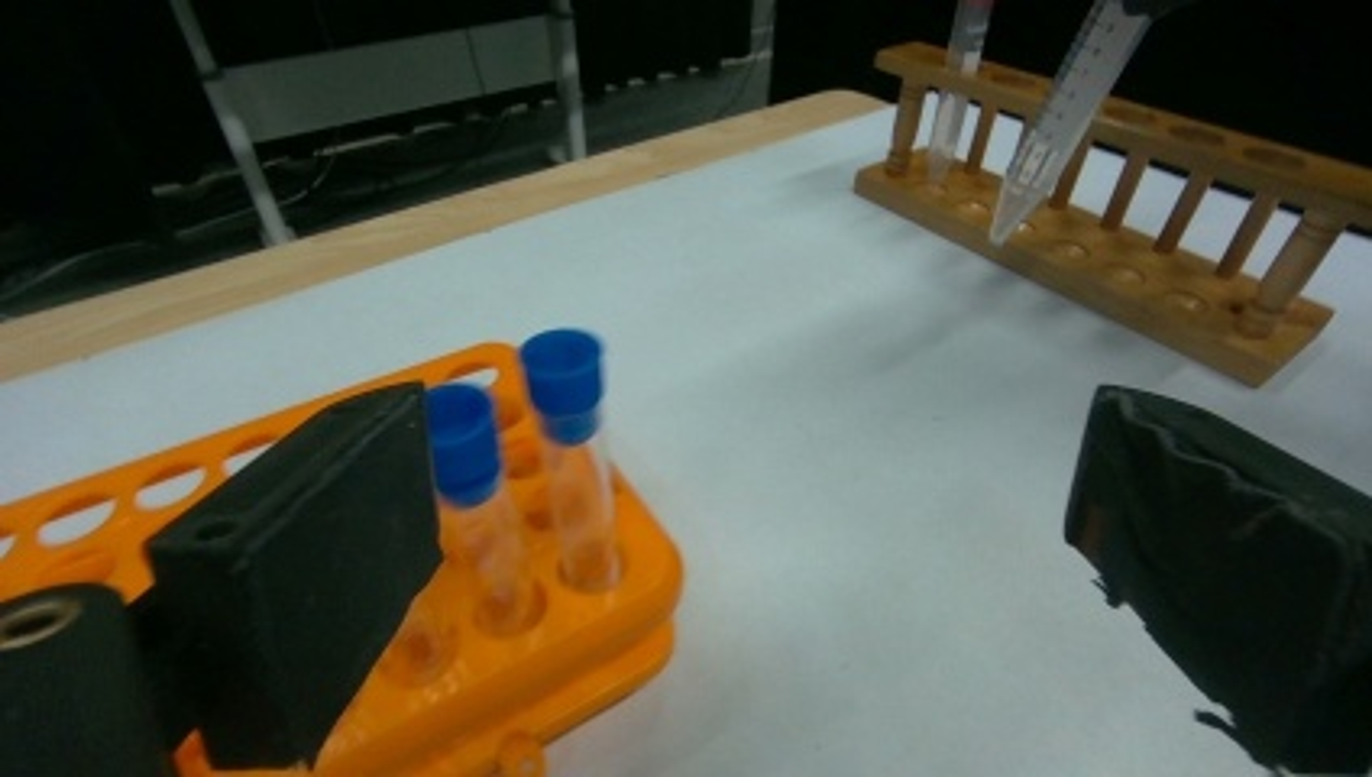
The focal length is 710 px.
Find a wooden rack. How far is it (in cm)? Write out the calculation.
Position in the image: (1240, 322)
Opposite edges: (1078, 301), (1134, 105)
Size in pixels = √((1134 − 1078)² + (301 − 105)²) = 204 px
Real size ≈ 9.2 cm
Depth = focal length × real size / size in pixels = 710 × 9.2 / 204 = 32.0 cm
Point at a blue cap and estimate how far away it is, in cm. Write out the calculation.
Position in the image: (464, 445)
Opposite edges: (456, 387), (472, 503)
Size in pixels = √((472 − 456)² + (503 − 387)²) = 117 px
Real size ≈ 2.1 cm
Depth = focal length × real size / size in pixels = 710 × 2.1 / 117 = 12.7 cm
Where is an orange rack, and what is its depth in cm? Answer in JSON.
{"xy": [464, 720], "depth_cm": 15.9}
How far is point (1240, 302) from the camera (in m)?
0.330
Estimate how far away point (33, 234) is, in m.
1.506
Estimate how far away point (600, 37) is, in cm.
219.4
